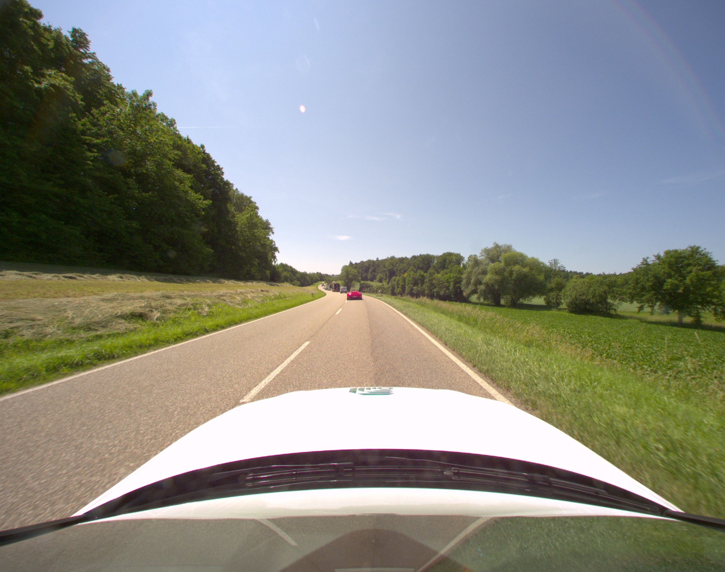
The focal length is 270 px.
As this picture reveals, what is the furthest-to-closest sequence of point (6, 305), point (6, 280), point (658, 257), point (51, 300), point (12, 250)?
point (658, 257)
point (12, 250)
point (6, 280)
point (51, 300)
point (6, 305)

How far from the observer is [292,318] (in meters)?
13.8

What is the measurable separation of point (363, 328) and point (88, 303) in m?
9.46

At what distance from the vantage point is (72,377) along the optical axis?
4.89 meters

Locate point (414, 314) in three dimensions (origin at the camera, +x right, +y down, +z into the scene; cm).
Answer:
(231, 145, 1322)

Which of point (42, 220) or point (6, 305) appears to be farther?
point (42, 220)

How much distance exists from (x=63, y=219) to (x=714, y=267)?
9565 centimetres

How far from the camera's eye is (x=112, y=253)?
2274 centimetres

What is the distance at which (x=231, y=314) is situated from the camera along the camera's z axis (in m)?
14.8

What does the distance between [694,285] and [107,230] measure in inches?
3481

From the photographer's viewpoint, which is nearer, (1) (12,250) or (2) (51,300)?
(2) (51,300)

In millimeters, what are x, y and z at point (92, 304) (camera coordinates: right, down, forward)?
(-9464, 687, 9323)

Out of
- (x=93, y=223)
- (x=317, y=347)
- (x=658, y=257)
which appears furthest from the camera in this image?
(x=658, y=257)

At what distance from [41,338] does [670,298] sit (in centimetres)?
8545

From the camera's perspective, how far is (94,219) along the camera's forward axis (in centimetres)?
1962

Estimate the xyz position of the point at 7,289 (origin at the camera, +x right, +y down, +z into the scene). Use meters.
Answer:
(-11.48, 0.16, 8.66)

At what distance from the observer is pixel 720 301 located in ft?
162

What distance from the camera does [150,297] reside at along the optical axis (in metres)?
12.2

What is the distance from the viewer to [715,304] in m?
51.7

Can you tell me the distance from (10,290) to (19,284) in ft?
4.35

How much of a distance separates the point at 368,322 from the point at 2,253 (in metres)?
22.7

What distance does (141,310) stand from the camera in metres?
10.4

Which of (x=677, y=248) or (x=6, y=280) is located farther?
(x=677, y=248)
